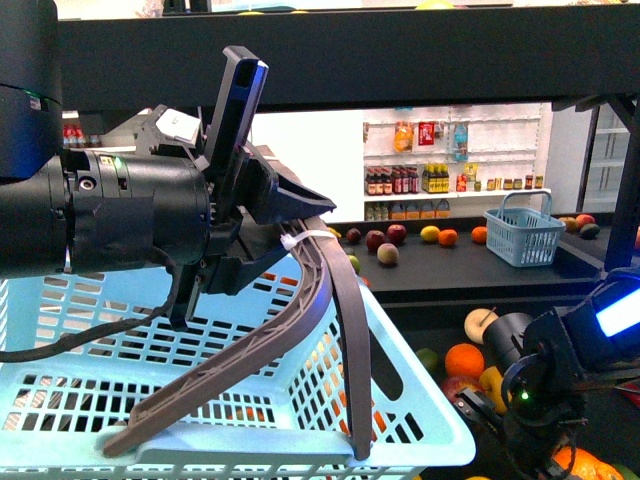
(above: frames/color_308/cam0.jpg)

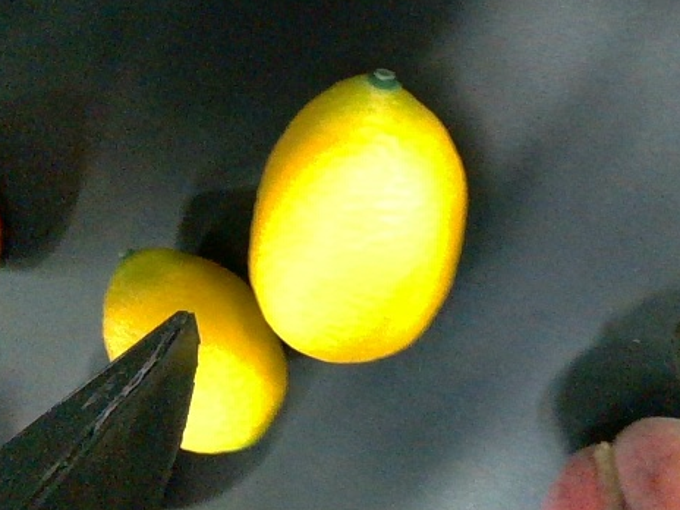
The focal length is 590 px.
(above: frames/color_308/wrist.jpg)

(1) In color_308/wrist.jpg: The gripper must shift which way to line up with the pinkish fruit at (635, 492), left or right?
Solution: right
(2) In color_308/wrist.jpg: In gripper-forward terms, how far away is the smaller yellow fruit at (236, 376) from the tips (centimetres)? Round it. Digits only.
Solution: 6
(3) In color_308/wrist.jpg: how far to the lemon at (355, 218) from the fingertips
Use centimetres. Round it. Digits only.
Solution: 5
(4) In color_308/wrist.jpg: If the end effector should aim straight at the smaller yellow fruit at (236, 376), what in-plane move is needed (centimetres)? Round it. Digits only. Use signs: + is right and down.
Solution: (-6, 8)
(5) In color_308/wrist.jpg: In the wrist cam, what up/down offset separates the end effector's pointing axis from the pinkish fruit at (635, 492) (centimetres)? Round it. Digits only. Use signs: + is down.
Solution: 8
